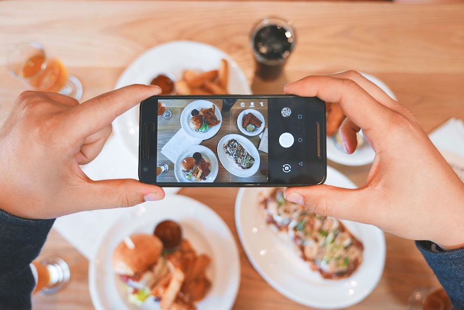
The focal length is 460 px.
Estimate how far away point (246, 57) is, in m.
0.870
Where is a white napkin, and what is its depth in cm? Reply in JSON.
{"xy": [99, 219], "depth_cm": 82.3}
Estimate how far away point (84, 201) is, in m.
0.611
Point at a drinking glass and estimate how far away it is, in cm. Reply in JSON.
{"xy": [42, 70], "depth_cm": 81.2}
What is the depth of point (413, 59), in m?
0.861
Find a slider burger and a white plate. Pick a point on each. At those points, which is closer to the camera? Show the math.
Slider burger: pixel (140, 265), depth: about 76.2 cm
White plate: pixel (174, 67), depth: about 86.0 cm
Comparison: 76.2 < 86.0
Closer: slider burger
